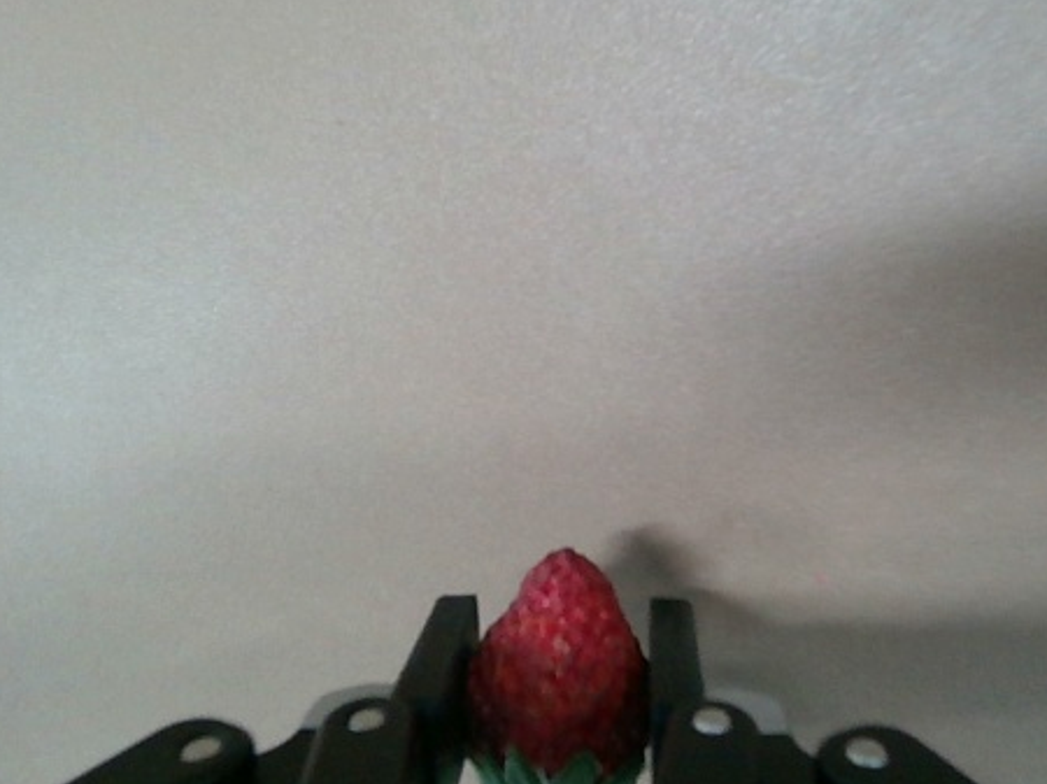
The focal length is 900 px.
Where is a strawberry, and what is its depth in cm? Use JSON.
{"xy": [557, 680], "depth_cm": 12.6}
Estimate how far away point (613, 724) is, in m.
0.12
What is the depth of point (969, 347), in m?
0.14
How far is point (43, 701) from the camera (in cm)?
26.5
